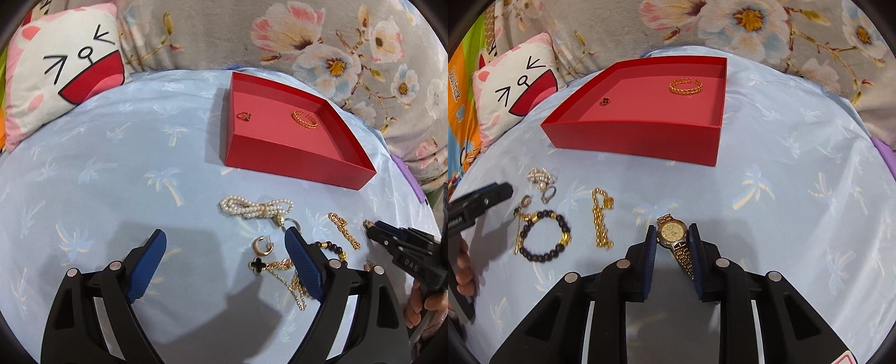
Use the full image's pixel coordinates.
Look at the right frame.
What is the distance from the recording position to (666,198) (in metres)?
0.15

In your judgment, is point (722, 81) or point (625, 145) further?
point (722, 81)

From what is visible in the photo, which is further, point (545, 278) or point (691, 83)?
point (691, 83)

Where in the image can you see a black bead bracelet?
(543, 235)

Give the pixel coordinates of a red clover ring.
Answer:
[605, 102]

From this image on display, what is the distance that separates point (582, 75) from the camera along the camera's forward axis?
458 mm

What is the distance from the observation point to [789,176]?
0.510ft

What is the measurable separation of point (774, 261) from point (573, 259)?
6.23 inches

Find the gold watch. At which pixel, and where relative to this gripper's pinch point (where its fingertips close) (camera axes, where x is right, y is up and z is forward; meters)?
[672, 237], offset (-0.002, 0.001, -0.008)

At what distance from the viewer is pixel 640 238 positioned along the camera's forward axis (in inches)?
5.08

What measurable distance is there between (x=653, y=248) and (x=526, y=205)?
0.17 metres

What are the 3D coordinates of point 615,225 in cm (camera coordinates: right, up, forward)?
(-4.8, -3.1, 13.7)

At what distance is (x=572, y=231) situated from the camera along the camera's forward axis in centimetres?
13.4

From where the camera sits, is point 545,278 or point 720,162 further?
point 720,162

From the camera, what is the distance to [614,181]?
168mm

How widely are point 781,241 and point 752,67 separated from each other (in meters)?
0.35

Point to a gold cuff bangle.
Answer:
(686,86)

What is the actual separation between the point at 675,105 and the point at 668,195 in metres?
0.16

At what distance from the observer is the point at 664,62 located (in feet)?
0.94

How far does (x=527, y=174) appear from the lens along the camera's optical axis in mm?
178

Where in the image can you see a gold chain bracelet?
(600, 221)

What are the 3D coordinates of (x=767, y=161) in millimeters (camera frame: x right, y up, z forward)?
(106, 30, 171)

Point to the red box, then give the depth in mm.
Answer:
(638, 137), 163 mm
